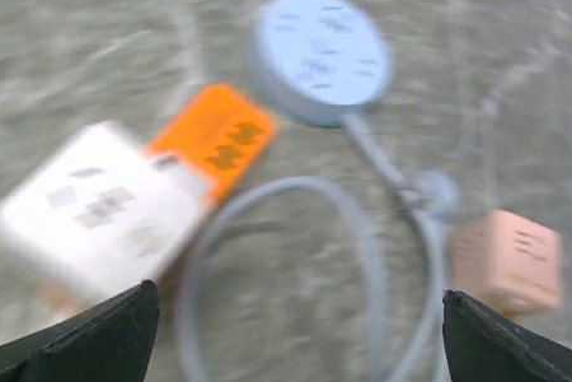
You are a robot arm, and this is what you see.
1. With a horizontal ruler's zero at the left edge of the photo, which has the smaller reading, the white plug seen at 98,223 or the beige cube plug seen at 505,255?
the white plug
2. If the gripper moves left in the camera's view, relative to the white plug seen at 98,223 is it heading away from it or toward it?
toward it
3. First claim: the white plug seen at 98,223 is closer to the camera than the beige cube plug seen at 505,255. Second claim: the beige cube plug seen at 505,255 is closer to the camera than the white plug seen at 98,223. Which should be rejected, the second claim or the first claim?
the second claim
